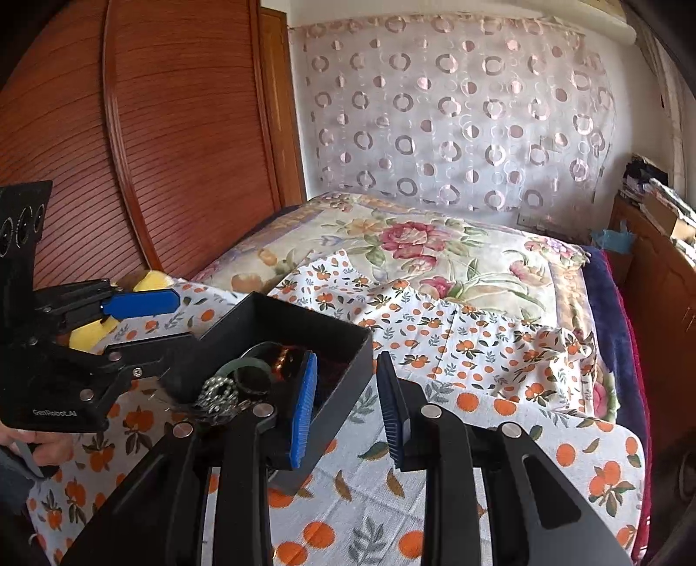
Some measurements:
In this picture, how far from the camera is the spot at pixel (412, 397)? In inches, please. Its depth is about 3.5 inches.
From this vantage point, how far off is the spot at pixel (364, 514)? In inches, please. Somewhere near 5.3 inches.
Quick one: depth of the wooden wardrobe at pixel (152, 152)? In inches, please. Estimated at 24.5 inches.
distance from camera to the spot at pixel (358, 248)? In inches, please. Approximately 37.9 inches.
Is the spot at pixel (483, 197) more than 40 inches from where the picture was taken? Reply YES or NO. YES
